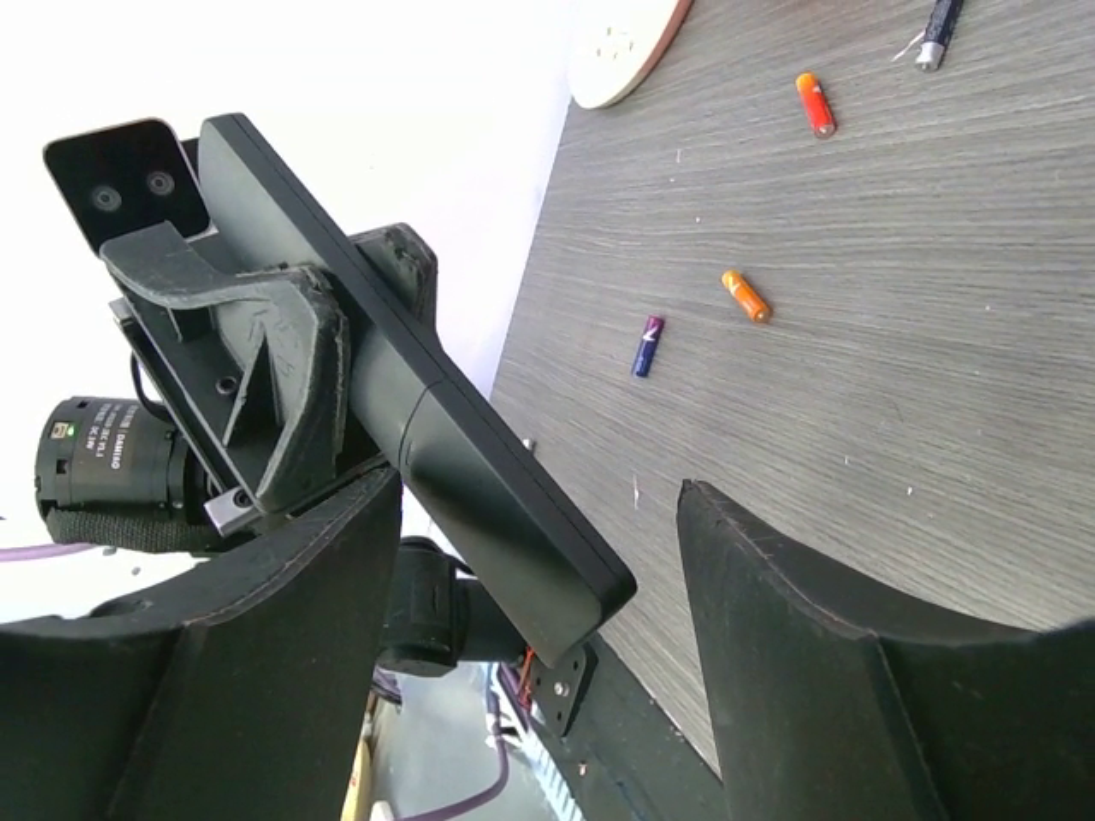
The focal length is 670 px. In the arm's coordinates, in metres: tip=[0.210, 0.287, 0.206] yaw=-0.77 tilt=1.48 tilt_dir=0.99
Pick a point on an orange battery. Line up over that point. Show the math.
Orange battery: at (815, 103)
Spot straight below the gripper: (537, 490)
Offset right in the picture ≈ -0.021 m (measured in the arm's xy plane; from this camera angle, the point appears right of the landing spot)
Offset up in the picture ≈ 0.258 m
Picture right, in the arm's axes = (cos(yaw), sin(yaw)) = (cos(-0.77), sin(-0.77)) = (0.718, -0.696)
Picture up, in the arm's axes = (-sin(yaw), cos(yaw)) = (0.696, 0.718)
Move = offset right × picture right + offset up × picture up = -0.021 × (0.718, -0.696) + 0.258 × (0.696, 0.718) = (0.164, 0.200) m
Goal = tip + move = (0.210, 0.287) + (0.164, 0.200) = (0.374, 0.487) m
Distance to move = √(0.164² + 0.200²) = 0.259 m
Lined up to begin with (within 0.02 m)? 0.259 ≥ 0.02, so no
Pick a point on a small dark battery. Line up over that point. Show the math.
Small dark battery: at (656, 324)
Spot straight below the gripper: (537, 490)
Offset right in the picture ≈ -0.178 m (measured in the arm's xy plane; from this camera angle, the point appears right of the landing spot)
Offset up in the picture ≈ 0.212 m
Picture right, in the arm's axes = (cos(yaw), sin(yaw)) = (cos(-0.77), sin(-0.77)) = (0.718, -0.696)
Picture up, in the arm's axes = (-sin(yaw), cos(yaw)) = (0.696, 0.718)
Move = offset right × picture right + offset up × picture up = -0.178 × (0.718, -0.696) + 0.212 × (0.696, 0.718) = (0.020, 0.276) m
Goal = tip + move = (0.210, 0.287) + (0.020, 0.276) = (0.230, 0.563) m
Distance to move = √(0.020² + 0.276²) = 0.277 m
Lined up to begin with (within 0.02 m)? 0.277 ≥ 0.02, so no
